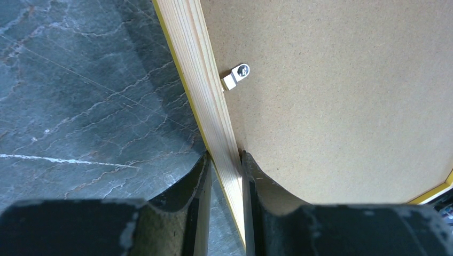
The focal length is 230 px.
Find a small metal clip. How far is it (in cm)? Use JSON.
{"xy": [240, 72], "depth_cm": 12.6}
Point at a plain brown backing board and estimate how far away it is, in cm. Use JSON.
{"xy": [340, 110], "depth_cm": 17.7}
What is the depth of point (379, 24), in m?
0.145
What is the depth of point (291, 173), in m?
0.199
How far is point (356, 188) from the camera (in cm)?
25.9
